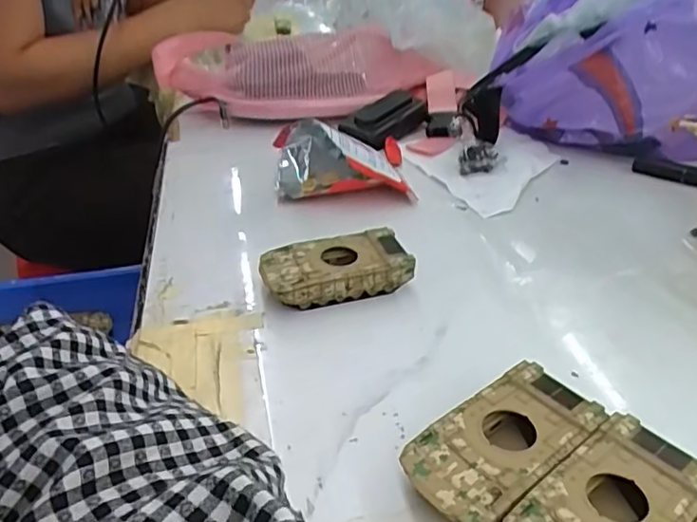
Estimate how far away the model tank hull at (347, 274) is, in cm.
40.9
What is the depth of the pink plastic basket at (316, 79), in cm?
68.8
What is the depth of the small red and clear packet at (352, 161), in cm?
52.4
